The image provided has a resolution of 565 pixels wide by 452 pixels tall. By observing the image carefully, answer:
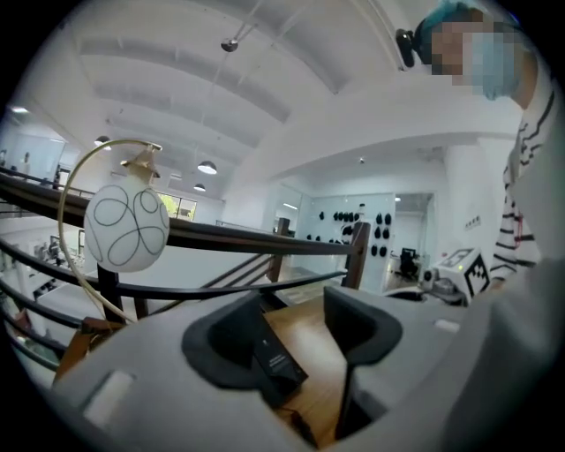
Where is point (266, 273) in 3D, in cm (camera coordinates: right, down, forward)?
(-39.2, 90.9, 238.7)

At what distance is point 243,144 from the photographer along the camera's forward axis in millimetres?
4127

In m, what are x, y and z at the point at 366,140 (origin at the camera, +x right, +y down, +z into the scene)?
(1.028, -1.087, 1.401)

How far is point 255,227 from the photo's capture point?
374.3 cm

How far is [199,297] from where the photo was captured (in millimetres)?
375

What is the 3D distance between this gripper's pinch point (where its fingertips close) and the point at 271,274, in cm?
250.8

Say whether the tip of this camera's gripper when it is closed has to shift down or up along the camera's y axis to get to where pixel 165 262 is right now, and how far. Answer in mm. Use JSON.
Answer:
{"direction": "down", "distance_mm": 421}

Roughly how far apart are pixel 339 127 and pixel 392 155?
2.158m

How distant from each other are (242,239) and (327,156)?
1.989 metres

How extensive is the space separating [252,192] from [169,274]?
134.83 inches

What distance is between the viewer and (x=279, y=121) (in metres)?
3.055

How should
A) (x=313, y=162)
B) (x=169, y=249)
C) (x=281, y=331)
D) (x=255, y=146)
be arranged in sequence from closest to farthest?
(x=281, y=331) → (x=169, y=249) → (x=313, y=162) → (x=255, y=146)

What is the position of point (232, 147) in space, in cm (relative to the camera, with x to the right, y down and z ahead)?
(-206.9, -292.6, 443.9)

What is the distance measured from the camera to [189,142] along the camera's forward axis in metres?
3.924

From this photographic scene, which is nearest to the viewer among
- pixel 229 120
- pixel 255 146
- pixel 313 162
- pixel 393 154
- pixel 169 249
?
pixel 169 249

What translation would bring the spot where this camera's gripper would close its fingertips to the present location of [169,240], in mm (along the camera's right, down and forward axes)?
(-343, -8, 194)

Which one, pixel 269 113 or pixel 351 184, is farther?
pixel 351 184

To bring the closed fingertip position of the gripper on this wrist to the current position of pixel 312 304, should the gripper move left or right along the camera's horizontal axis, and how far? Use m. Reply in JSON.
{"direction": "right", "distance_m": 0.121}

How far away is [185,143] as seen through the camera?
3.943 metres

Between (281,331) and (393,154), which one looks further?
(393,154)

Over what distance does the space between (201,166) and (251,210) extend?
1.989 metres

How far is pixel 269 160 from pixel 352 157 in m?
2.233

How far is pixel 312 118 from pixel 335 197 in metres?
2.437

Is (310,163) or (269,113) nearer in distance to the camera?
(310,163)

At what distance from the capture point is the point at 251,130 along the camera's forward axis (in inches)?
143.14

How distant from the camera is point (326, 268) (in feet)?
12.682

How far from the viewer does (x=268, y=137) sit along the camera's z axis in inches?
143.61
